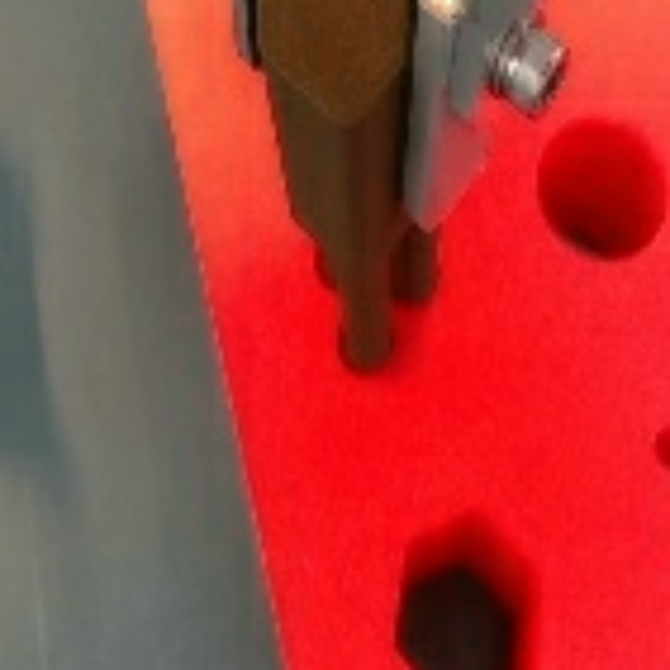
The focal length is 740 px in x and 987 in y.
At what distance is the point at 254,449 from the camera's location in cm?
19.1

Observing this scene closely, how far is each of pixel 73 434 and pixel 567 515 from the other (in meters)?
0.159

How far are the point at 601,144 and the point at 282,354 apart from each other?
0.107 meters

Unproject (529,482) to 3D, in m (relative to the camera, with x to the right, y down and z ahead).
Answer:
(0.047, 0.026, 0.183)

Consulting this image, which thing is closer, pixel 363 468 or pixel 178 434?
pixel 363 468

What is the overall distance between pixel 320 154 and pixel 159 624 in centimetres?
14.3

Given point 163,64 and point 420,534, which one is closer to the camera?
point 420,534

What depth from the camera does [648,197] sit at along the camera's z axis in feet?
0.708

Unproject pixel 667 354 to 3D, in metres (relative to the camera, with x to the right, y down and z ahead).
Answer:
(0.084, 0.003, 0.191)

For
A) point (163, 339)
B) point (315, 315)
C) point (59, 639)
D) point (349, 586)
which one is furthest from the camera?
point (163, 339)

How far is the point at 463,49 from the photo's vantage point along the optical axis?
11.3 centimetres

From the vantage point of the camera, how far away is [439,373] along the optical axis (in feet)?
0.635

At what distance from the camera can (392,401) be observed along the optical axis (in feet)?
0.630

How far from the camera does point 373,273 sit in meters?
0.153

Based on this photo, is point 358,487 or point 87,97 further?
point 87,97

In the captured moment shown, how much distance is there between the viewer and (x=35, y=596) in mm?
233

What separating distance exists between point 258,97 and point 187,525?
10.3 centimetres

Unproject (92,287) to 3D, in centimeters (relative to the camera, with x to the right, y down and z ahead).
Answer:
(-8.8, -1.3, 26.6)

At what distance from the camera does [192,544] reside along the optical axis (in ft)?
0.770

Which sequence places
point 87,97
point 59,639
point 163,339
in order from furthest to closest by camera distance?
point 87,97 > point 163,339 > point 59,639

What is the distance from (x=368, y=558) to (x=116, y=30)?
21.0 centimetres

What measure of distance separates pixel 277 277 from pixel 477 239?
0.056 metres

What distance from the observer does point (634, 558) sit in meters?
0.176
